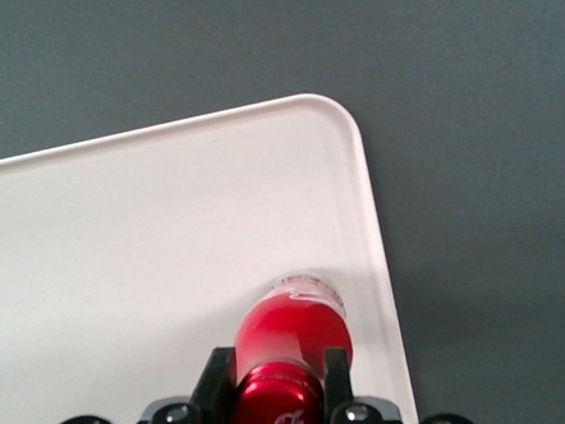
As the crow flies, the surface at (212, 239) to the tray at (81, 270) is 0.09 metres.
The range from the camera to the surface at (485, 280) is 0.31 metres.
From the lens, the tray at (81, 270) is about 0.33 metres away.
The camera sees the bottle at (288, 340) at a depth of 0.18 metres.
The distance separating the bottle at (288, 340) and the surface at (377, 353) is roughly 0.16 metres.
In this image, the depth of the surface at (183, 109) is roughly 0.32 metres.
The distance between the lens and the surface at (377, 353) is 0.32 metres.
Straight-line distance, the surface at (352, 147) to the surface at (183, 109): 0.11 metres.
